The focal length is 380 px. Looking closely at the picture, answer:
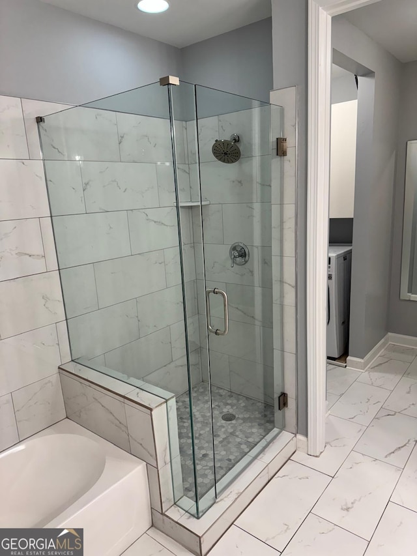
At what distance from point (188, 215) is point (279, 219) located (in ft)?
2.29

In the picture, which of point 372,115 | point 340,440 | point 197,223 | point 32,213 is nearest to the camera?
point 197,223

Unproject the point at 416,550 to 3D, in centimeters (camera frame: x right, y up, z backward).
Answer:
(89, -116, -163)

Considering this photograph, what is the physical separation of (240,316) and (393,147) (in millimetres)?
2332

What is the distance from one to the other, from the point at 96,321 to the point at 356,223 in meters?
2.15

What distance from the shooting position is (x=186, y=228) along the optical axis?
1562mm

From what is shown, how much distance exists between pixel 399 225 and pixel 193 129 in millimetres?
2699

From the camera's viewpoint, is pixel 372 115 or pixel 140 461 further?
pixel 372 115

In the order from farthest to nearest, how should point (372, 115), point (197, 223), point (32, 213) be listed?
point (372, 115) → point (32, 213) → point (197, 223)

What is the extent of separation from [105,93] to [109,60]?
191mm

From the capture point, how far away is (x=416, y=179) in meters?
3.40

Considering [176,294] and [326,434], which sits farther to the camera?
[326,434]

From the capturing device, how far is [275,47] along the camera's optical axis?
1942mm

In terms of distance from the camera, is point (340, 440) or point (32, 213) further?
point (340, 440)

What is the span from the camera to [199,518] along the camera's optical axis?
5.58 ft

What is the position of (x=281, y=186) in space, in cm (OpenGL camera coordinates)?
(39, 49, -205)

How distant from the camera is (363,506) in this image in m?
1.88

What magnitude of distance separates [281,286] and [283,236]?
28 centimetres

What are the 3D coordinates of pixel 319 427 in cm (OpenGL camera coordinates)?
(64, -86, -221)

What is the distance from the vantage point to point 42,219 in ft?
6.57

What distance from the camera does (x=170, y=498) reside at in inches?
70.4

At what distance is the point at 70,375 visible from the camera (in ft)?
6.88

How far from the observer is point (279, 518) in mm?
1828
